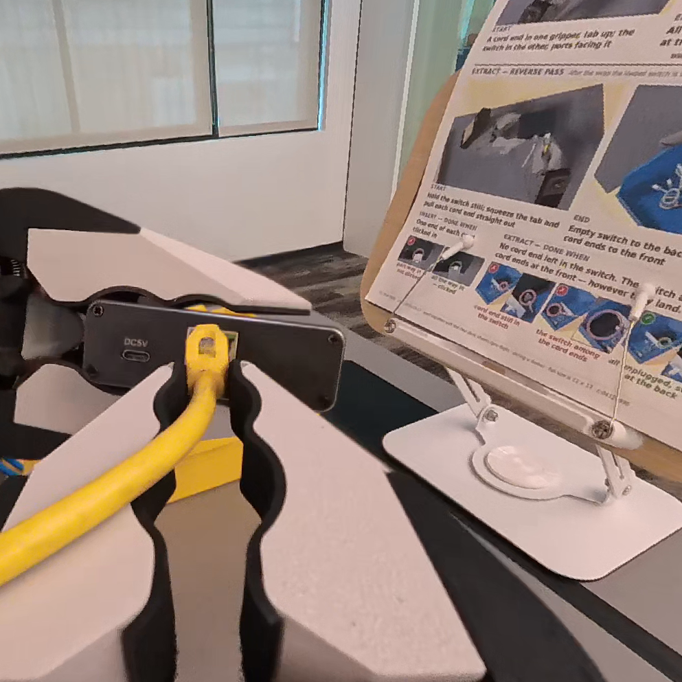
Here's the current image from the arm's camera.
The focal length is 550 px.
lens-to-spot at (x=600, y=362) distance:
16.0 inches
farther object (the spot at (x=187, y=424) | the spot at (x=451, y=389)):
the spot at (x=451, y=389)
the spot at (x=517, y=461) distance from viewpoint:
22.4 inches
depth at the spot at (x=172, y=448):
3.8 inches
